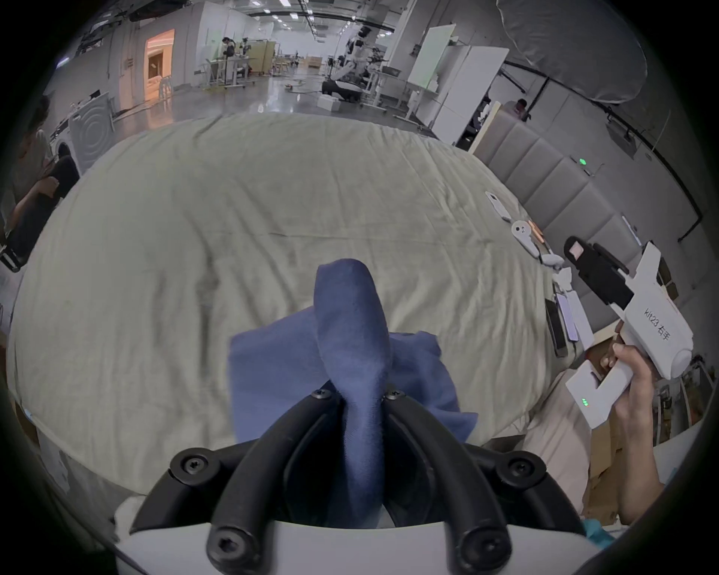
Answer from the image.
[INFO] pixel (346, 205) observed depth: 39 centimetres
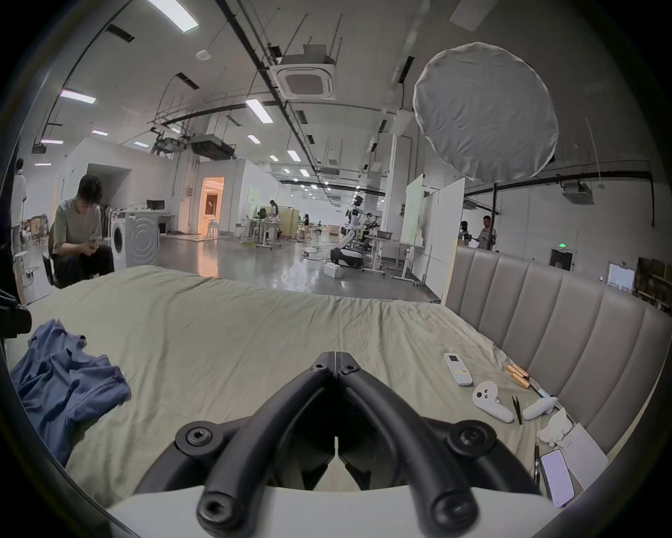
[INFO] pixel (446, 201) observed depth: 272 centimetres
